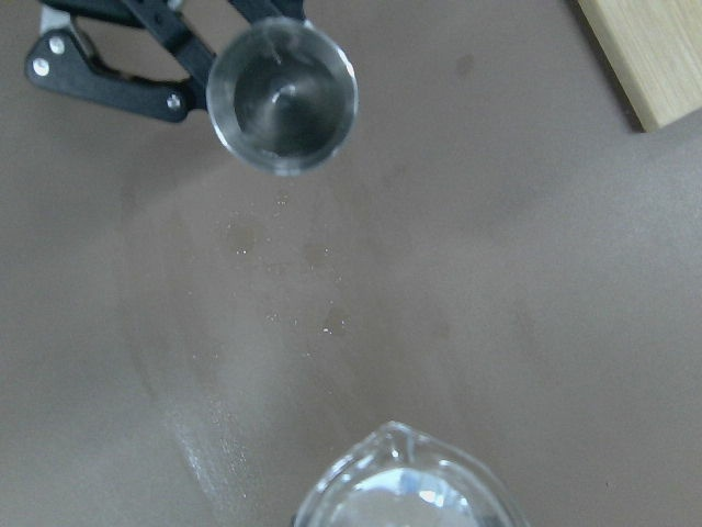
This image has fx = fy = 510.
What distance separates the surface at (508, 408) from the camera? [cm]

Around 36 centimeters.

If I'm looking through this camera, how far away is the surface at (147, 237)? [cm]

Estimated at 37 centimeters.

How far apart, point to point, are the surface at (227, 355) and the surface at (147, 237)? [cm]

It comes to 10 centimeters.

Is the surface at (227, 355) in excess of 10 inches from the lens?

Yes

